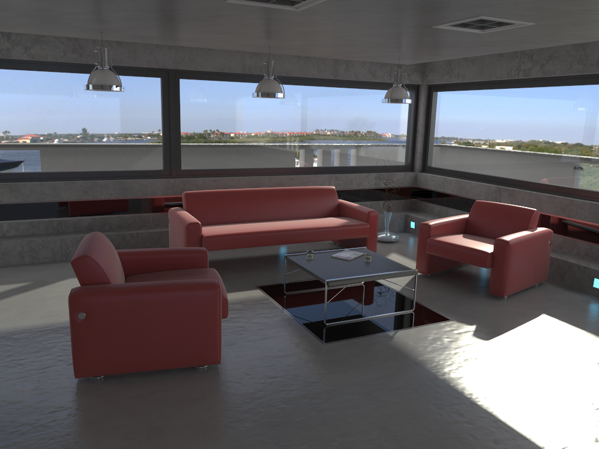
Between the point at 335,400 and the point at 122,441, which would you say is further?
the point at 335,400

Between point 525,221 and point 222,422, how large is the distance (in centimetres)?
441

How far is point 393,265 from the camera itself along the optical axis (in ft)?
17.3

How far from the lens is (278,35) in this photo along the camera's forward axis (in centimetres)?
504

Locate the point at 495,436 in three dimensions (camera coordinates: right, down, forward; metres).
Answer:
(1.19, 1.29, 3.16)

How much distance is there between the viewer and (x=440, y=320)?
4961 millimetres

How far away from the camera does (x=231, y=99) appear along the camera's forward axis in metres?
7.59

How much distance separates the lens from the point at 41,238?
6.48 m

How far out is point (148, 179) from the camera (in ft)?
23.5

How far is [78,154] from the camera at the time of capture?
6.86 meters

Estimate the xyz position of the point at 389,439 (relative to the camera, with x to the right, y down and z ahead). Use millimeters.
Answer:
(540, 1284, 3099)

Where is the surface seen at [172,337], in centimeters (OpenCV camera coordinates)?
(-91, 81, 373)

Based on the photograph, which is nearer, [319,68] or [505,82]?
[505,82]

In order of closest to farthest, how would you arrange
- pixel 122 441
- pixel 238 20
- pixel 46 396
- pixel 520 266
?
1. pixel 122 441
2. pixel 46 396
3. pixel 238 20
4. pixel 520 266

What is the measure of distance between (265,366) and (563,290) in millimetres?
3843

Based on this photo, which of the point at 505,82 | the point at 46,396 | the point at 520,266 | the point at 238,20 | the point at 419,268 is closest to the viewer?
the point at 46,396

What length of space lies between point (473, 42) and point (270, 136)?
3.58 meters

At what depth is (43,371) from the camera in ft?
12.4

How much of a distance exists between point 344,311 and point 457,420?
6.39 ft

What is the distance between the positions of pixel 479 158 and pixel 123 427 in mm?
6570

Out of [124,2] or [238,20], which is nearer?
[124,2]

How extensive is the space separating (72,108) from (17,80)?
0.68 meters

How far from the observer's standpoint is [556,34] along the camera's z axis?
4.55m
